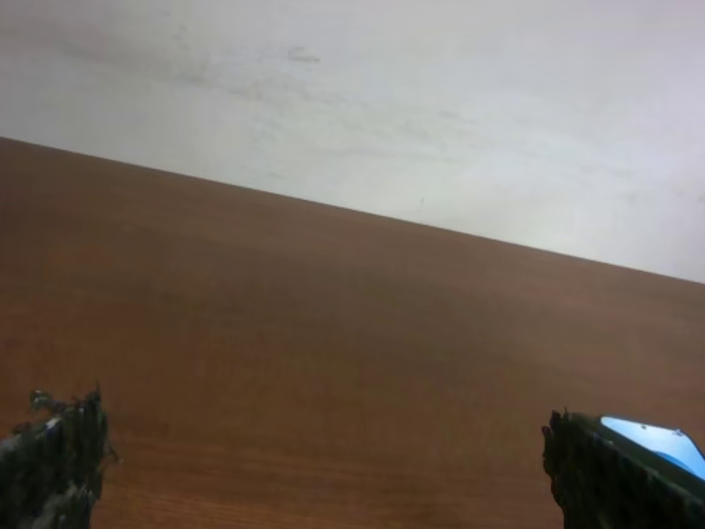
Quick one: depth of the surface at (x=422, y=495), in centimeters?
28.9 cm
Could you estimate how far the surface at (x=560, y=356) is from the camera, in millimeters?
455 mm
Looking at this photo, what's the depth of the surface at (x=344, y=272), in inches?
19.4 in
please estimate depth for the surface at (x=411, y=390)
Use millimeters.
366 mm
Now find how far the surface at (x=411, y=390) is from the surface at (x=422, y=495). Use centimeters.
8.9 cm
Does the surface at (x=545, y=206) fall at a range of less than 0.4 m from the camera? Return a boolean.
False
